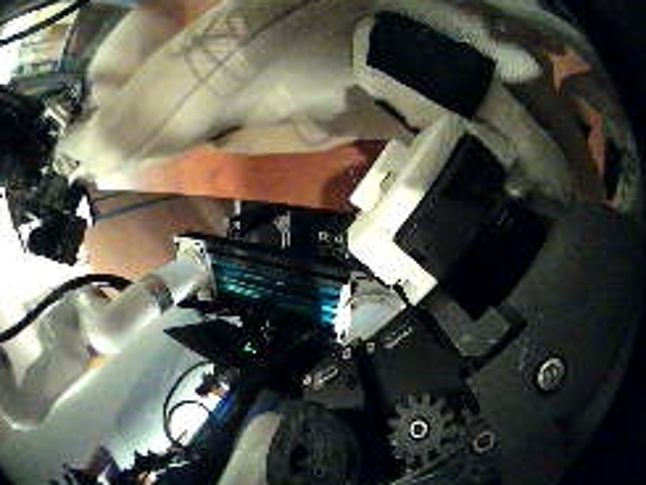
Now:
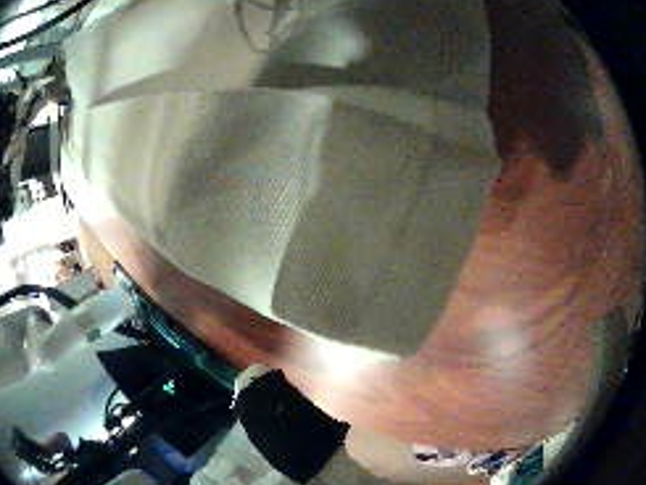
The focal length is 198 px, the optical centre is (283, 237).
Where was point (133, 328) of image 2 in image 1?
[201, 300]
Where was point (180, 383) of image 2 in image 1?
[262, 336]
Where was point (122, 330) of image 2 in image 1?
[190, 304]
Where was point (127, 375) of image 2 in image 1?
[204, 341]
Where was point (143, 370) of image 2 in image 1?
[218, 339]
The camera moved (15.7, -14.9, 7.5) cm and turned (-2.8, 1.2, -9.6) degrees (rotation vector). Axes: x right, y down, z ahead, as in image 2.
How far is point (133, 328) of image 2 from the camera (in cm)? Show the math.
Match in image 1: (201, 300)
Lens distortion: too large to triangulate
Depth by eye ~ 45.2 cm
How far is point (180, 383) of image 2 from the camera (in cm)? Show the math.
Match in image 1: (262, 336)
Lens distortion: too large to triangulate
Depth by eye ~ 37.9 cm
